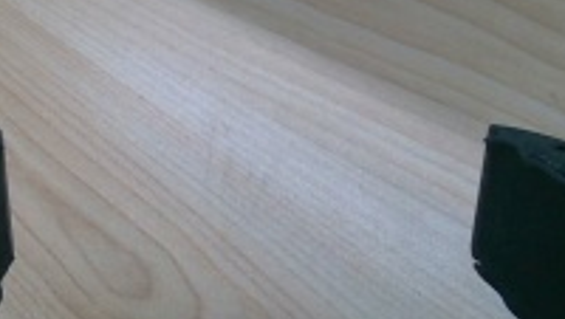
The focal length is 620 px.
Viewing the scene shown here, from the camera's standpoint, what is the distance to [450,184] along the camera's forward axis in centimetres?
15.9

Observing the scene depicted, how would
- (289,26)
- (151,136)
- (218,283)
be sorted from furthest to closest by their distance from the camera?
(289,26) → (151,136) → (218,283)

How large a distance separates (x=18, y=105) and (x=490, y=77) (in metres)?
0.133

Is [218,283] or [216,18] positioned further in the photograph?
[216,18]

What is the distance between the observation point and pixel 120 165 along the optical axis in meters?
0.159

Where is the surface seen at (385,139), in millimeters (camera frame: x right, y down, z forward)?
(26, -5, 166)

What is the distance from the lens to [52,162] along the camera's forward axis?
15.9cm

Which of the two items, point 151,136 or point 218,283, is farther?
point 151,136

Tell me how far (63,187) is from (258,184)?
5.1 centimetres

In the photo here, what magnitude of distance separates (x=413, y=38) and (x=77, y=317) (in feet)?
0.394

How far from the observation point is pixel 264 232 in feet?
0.494

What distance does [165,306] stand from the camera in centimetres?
14.0

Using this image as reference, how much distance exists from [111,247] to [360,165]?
66 millimetres

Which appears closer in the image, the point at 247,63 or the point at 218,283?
the point at 218,283

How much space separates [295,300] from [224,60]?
0.240ft

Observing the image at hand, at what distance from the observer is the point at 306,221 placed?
0.153 metres

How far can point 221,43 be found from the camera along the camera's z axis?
0.597 feet

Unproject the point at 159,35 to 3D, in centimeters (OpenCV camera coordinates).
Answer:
(-3.8, -3.8, 18.4)

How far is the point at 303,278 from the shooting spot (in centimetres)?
14.5

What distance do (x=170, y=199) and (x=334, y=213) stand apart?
4.1cm

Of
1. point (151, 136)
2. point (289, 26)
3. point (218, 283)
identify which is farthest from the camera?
point (289, 26)

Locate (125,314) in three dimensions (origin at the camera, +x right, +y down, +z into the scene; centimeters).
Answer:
(-3.6, 3.5, 13.9)

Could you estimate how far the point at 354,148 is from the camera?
0.164 meters
